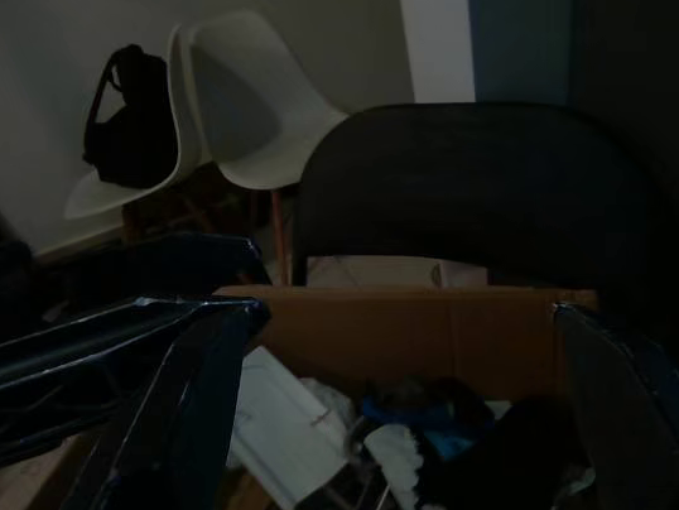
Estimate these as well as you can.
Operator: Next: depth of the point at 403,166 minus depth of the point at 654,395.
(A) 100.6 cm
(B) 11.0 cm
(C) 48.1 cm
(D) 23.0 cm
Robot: C
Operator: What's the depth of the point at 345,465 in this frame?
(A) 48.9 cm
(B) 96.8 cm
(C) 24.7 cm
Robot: A
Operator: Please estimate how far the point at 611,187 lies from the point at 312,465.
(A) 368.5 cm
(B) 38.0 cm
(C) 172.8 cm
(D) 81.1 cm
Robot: B
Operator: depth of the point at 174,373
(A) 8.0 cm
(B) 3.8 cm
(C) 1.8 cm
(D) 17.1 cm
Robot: A
